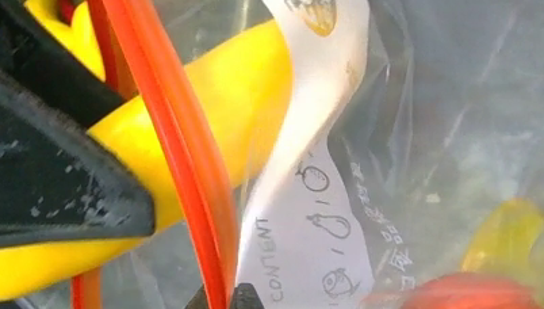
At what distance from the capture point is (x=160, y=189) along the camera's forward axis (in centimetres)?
15.0

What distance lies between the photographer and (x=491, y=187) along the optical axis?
360mm

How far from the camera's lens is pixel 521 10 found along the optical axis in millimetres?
379

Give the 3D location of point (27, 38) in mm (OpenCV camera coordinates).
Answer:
(-74, -35, 178)

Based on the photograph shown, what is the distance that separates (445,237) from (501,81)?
10.3 cm

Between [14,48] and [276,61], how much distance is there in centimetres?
8.3

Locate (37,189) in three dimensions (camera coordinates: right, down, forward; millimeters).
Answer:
(-60, 9, 147)

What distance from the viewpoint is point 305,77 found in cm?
15.8

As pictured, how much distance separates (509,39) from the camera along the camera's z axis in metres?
0.379

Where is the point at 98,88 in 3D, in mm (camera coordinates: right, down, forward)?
(-54, -20, 182)

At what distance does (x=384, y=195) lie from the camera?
38.8 centimetres

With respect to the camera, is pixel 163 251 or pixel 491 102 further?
pixel 163 251

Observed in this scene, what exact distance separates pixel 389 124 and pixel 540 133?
0.093m

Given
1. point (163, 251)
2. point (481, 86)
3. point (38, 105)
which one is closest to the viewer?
point (38, 105)

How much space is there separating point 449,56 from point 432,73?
0.015 metres

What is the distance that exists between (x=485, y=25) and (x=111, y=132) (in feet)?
1.000

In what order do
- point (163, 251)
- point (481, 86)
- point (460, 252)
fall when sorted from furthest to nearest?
1. point (163, 251)
2. point (481, 86)
3. point (460, 252)

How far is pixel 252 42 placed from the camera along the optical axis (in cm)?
15.9

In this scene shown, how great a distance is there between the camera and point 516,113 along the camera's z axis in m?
0.366

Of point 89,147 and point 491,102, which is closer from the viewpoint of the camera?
point 89,147

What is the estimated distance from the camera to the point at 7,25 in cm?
17.7

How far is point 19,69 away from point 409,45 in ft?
0.939
